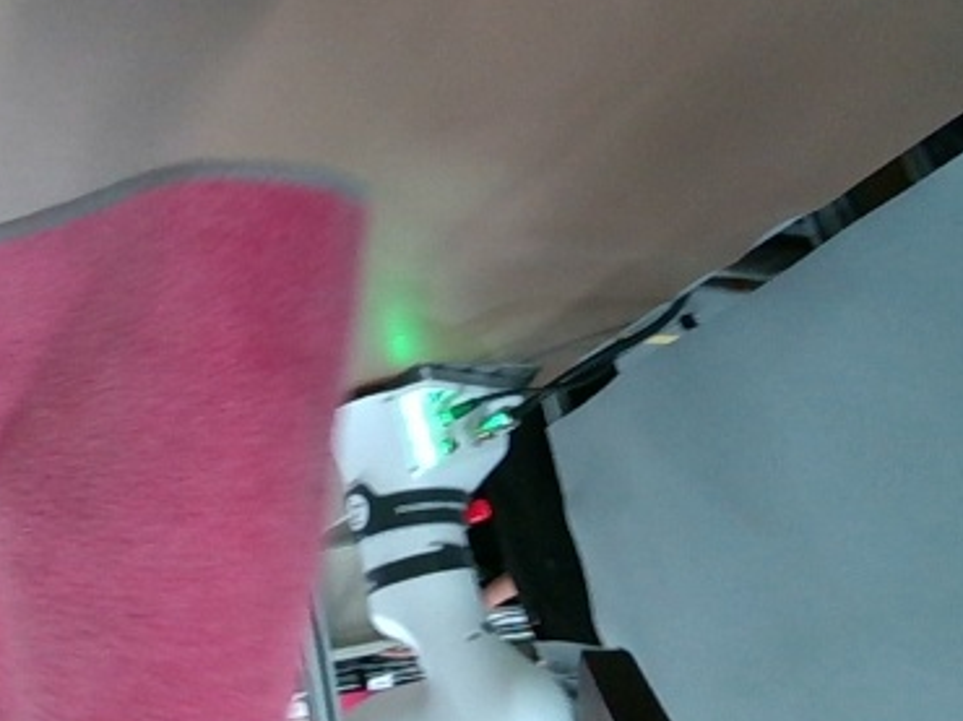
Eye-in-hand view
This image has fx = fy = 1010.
If the jaws kept going straight ahead, would they pass within 2 cm of the crimson-pink cloth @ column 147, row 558? (Y/N)
N.
